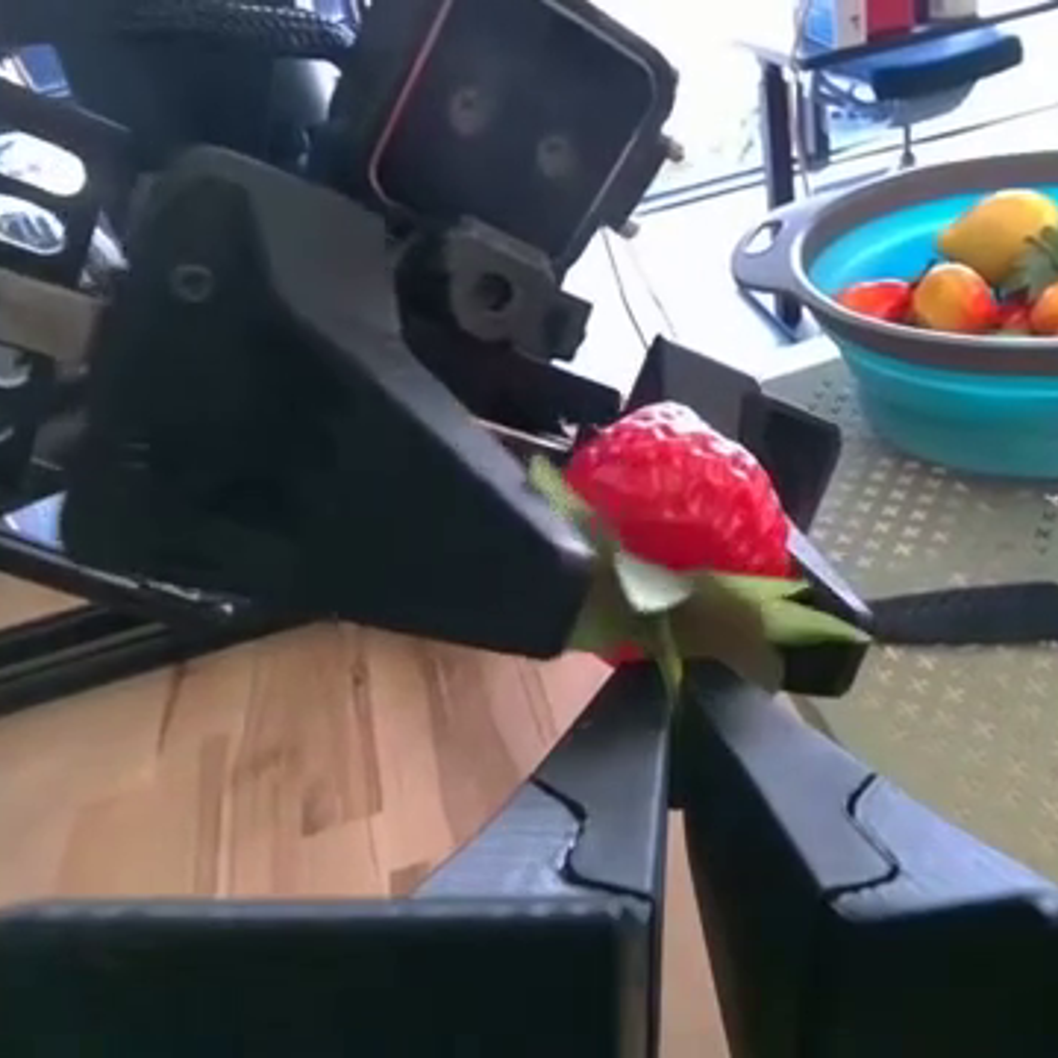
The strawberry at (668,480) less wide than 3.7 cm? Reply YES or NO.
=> YES
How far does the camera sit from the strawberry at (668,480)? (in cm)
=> 11.7
